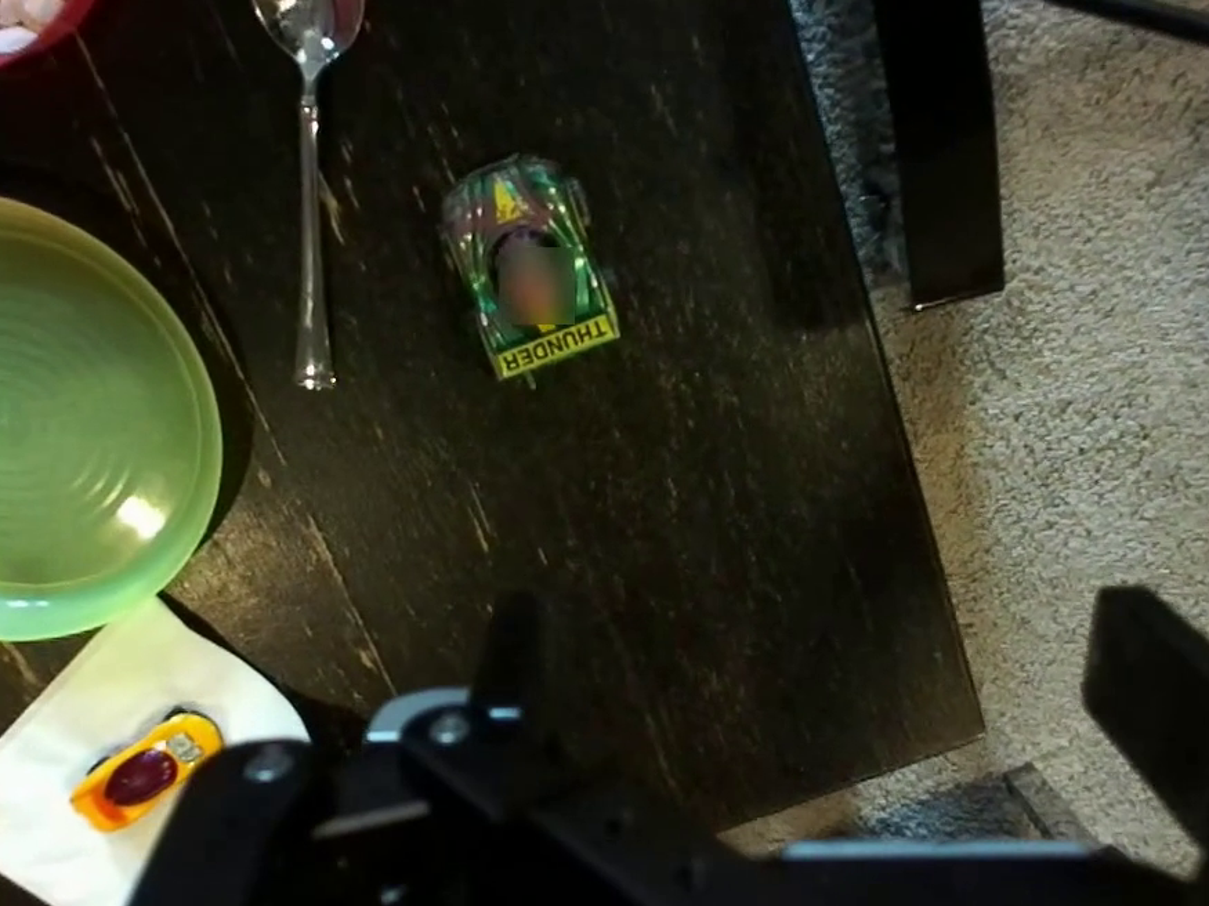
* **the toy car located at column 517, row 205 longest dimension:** 8.2 centimetres
